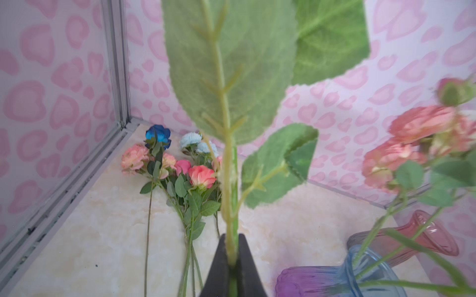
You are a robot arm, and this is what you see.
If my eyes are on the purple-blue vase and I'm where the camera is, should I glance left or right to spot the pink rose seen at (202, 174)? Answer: Left.
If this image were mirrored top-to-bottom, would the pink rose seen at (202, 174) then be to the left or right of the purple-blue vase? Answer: Left.
